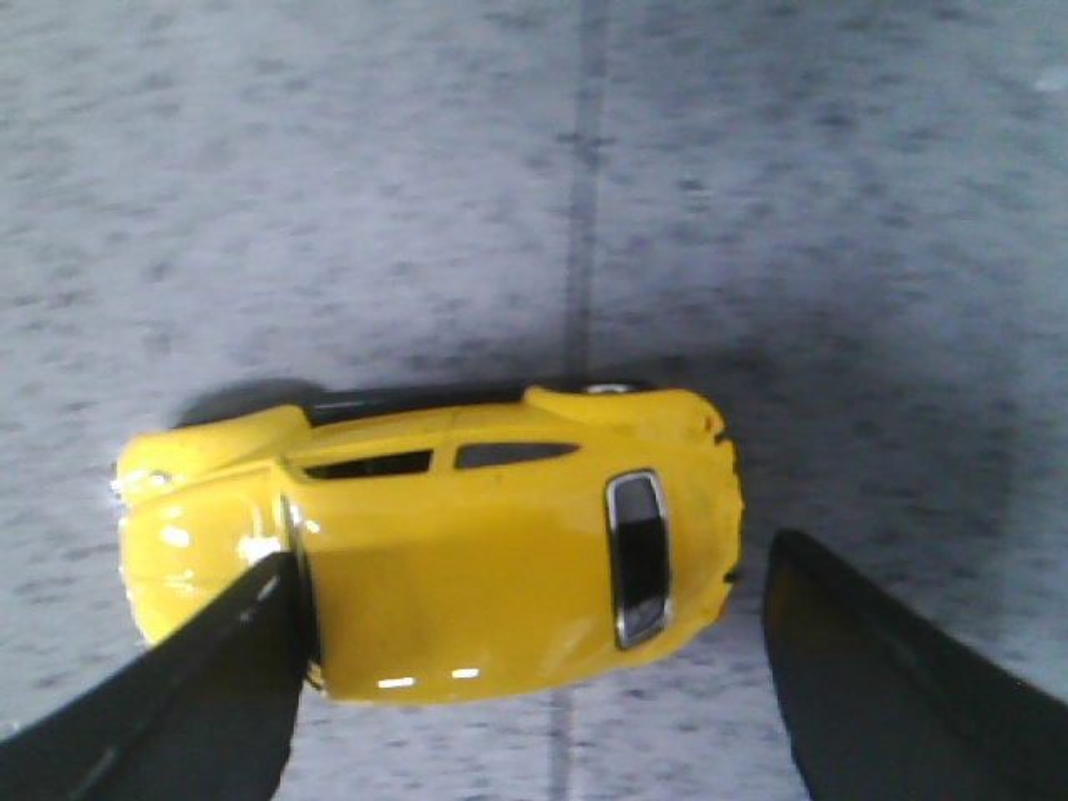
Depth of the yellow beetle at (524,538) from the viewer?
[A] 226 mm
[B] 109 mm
[B] 109 mm
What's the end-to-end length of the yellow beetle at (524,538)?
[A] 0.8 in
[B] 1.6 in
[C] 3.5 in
[C] 3.5 in
